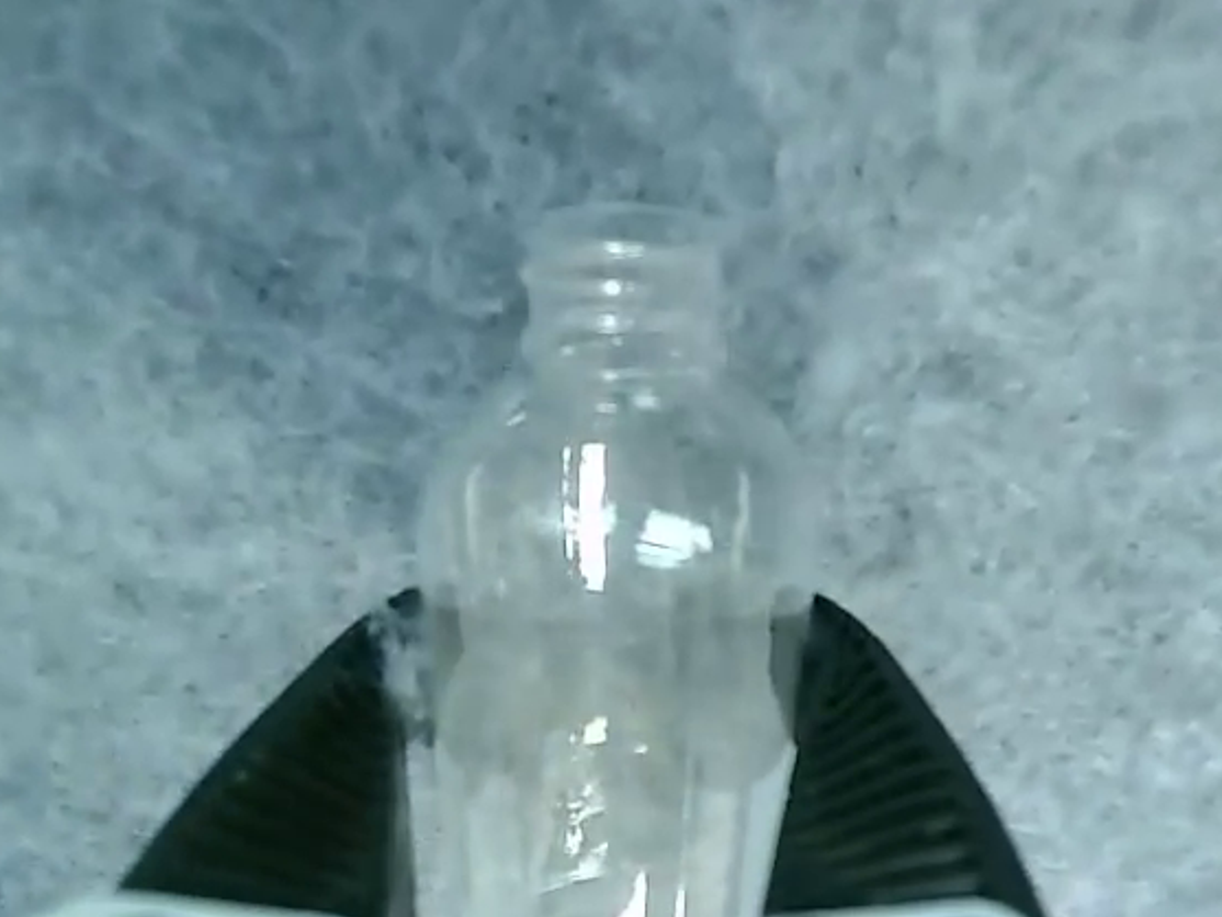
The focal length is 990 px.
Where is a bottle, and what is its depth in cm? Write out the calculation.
Pixel: (611, 527)
Edges: (420, 582), (795, 582)
Apparent size = 795 - 420 = 375 px
True size: about 4.8 cm
Depth = focal length * true size / apparent size = 990 * 4.8 / 375 = 12.7 cm
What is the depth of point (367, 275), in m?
0.113
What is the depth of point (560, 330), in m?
0.108
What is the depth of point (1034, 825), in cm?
14.5
